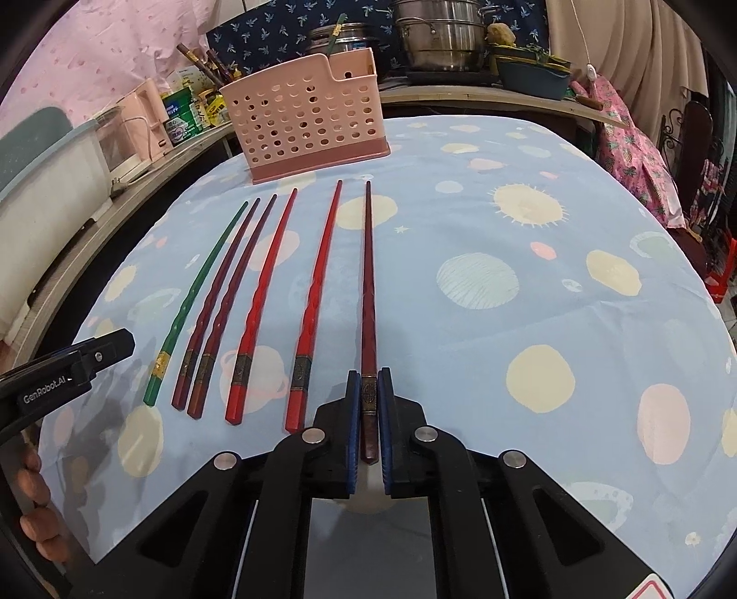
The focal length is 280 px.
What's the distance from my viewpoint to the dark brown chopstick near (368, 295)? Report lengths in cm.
16.4
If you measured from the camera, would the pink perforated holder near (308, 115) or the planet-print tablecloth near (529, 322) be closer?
planet-print tablecloth
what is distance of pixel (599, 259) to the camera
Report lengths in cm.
15.1
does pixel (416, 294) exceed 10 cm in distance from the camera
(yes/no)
yes
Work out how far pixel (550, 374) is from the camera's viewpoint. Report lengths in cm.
11.3
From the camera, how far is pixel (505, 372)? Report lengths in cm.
12.0
